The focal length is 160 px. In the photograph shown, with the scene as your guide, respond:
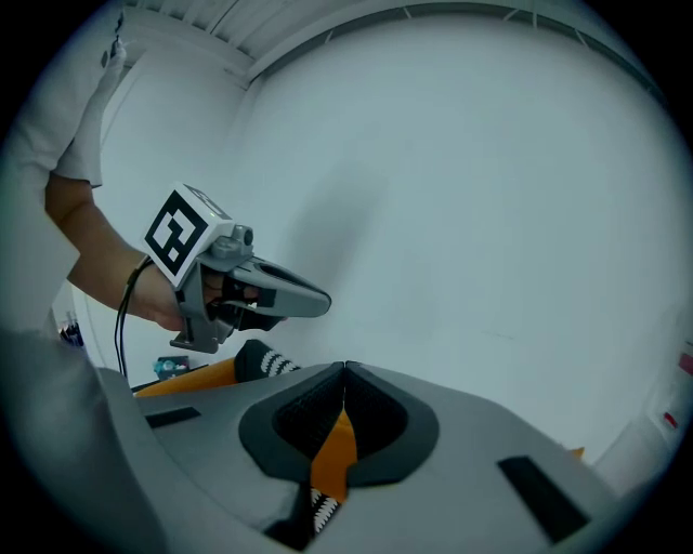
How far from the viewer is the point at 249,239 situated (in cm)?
17.0

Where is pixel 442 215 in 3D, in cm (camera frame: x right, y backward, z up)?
(26.2, -39.5, 17.0)

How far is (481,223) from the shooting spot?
0.347m

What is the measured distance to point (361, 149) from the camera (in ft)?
1.616

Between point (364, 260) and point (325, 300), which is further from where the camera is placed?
point (364, 260)

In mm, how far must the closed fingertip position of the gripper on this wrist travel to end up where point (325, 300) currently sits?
68

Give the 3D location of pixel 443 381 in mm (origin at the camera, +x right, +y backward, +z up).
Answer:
(295, -407, -315)

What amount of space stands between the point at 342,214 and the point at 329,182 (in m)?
0.151

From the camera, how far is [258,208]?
78.8 cm

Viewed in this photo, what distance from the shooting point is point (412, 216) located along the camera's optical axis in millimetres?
436

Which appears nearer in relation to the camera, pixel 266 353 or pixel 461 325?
pixel 461 325

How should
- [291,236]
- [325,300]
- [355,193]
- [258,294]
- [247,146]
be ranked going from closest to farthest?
1. [258,294]
2. [325,300]
3. [355,193]
4. [291,236]
5. [247,146]

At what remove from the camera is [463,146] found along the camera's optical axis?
337mm

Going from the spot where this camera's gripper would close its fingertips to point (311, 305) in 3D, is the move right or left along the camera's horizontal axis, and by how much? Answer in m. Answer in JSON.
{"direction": "left", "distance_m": 0.028}

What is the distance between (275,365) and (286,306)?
72.9 centimetres

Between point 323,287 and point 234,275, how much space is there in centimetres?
48.4

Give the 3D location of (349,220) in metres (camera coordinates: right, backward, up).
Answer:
(0.009, -0.535, 0.195)

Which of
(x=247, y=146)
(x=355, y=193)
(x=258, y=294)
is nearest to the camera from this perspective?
(x=258, y=294)

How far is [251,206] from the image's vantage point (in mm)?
821

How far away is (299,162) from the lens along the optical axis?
63.3cm

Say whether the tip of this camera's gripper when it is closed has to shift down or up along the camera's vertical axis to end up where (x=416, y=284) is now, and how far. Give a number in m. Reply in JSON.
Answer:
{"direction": "up", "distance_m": 0.036}

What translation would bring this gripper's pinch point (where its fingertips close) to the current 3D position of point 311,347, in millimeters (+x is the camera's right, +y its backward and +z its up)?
(-141, -544, -241)

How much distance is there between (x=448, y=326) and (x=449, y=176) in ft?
1.377

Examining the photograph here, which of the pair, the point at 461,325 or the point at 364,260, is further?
the point at 364,260

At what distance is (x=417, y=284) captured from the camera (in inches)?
17.41

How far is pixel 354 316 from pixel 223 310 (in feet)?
1.446

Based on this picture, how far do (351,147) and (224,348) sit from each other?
1580 millimetres
